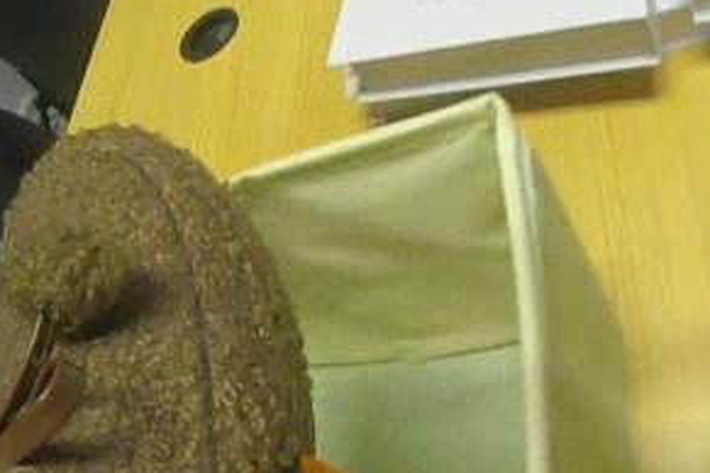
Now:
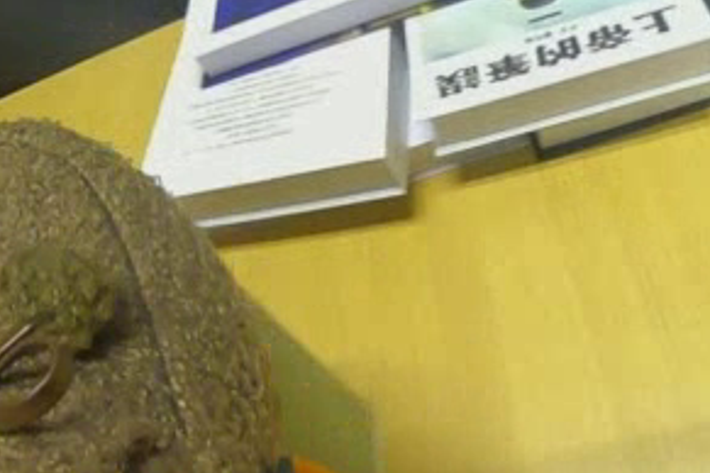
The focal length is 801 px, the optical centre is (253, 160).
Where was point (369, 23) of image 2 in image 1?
out of view
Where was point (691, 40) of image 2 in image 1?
out of view
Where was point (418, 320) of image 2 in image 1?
[668, 205]
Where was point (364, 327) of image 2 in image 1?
[605, 210]
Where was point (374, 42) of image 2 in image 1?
out of view
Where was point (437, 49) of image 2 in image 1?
out of view
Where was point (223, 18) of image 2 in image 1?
out of view
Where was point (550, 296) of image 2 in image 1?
out of view
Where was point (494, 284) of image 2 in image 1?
out of view
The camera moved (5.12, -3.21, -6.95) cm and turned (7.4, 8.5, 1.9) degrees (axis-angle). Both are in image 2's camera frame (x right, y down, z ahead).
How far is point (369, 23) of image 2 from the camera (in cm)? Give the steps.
Match in image 1: out of view, so can't triangulate
Depth ≈ 47.7 cm
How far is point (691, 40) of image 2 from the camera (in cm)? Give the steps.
Match in image 1: out of view, so can't triangulate
Depth ≈ 35.0 cm
